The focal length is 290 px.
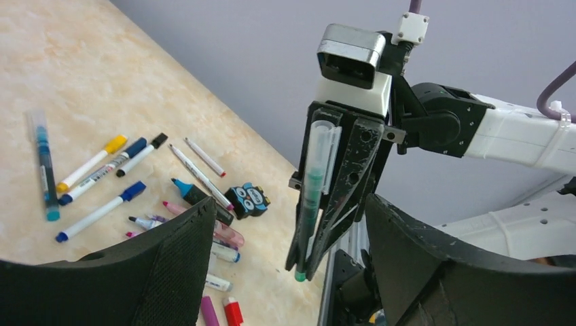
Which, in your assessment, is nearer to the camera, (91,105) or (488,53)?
(91,105)

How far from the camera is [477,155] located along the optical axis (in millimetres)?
301

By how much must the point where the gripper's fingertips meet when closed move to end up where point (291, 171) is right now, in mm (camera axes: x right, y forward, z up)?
(-2, 497, 1)

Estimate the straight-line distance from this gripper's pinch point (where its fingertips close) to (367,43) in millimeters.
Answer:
117

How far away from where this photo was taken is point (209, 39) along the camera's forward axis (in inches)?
25.65

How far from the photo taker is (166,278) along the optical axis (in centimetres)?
8.6

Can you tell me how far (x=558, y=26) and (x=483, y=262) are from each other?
0.665m

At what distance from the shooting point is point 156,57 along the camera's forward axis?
1.903 ft

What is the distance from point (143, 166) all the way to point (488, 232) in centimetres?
44.7

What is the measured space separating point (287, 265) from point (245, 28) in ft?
1.829

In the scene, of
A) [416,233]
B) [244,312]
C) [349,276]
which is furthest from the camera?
[349,276]

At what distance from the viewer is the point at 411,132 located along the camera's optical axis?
0.936ft

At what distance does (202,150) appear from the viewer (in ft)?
1.556

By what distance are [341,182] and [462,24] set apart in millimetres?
503

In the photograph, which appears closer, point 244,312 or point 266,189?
point 244,312

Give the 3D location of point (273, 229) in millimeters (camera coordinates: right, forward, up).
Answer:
(-31, 475, -108)

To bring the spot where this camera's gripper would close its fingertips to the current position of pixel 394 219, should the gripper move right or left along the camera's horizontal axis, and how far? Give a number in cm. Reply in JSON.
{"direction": "right", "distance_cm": 3.8}

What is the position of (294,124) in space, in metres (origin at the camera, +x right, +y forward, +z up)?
(0.004, 0.690, 0.090)

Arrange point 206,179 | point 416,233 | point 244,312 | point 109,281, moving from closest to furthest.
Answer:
point 109,281, point 416,233, point 244,312, point 206,179

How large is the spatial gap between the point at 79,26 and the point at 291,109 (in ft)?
1.357

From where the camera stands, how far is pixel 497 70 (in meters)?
0.556

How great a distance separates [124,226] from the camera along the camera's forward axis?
31.4cm

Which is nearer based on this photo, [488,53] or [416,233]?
[416,233]

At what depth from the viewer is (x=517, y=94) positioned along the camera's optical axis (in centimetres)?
56.4

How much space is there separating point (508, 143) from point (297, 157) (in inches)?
18.58

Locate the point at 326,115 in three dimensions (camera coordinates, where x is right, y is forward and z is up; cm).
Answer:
(2.5, 22.1, 3.5)

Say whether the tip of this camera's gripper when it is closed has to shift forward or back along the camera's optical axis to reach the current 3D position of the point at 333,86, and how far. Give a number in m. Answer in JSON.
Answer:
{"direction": "forward", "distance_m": 0.078}
